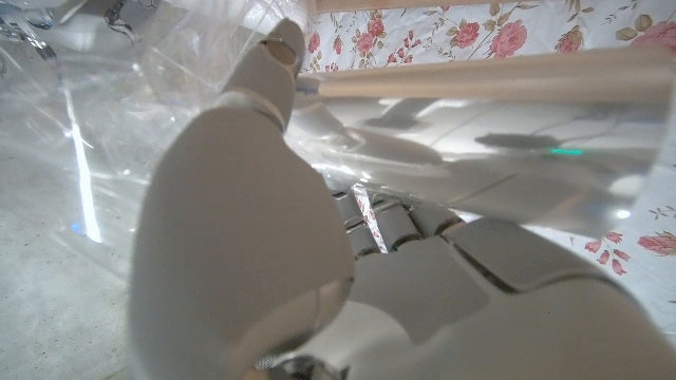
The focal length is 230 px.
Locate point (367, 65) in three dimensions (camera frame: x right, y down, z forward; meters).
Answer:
(0.105, -0.369, 0.726)

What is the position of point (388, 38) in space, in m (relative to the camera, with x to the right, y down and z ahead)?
(0.157, -0.411, 0.667)

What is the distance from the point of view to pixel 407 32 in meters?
0.63

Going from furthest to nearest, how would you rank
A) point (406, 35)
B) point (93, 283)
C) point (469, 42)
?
point (93, 283)
point (406, 35)
point (469, 42)

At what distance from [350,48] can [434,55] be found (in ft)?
0.95

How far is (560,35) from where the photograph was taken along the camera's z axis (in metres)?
0.43

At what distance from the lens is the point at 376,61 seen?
70.2 cm

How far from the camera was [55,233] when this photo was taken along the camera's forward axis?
68.8cm

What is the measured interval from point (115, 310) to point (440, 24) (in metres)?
1.36

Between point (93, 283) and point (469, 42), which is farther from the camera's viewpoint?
point (93, 283)

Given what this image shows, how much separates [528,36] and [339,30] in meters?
0.52

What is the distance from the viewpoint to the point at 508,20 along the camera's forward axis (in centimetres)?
47.8

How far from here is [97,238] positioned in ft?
2.51

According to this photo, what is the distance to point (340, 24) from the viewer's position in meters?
0.76

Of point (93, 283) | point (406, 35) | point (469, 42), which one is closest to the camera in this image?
point (469, 42)

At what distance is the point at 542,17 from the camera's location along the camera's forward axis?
1.448 feet

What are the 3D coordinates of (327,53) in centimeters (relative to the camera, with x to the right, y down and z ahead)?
(-1.7, -45.2, 81.1)

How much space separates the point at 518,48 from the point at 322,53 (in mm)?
569

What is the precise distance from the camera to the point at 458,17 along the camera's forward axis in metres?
0.54

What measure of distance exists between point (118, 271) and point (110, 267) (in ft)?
0.11

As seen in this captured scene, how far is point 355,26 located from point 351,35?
0.03 meters
